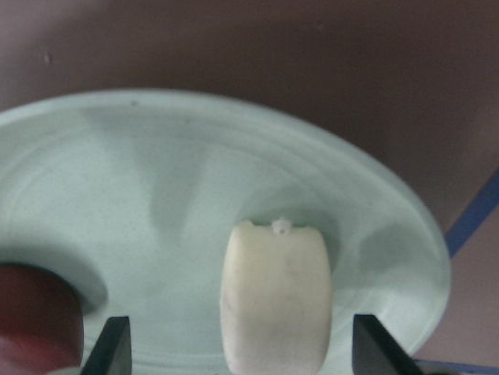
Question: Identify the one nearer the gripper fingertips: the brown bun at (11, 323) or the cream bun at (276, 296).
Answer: cream bun

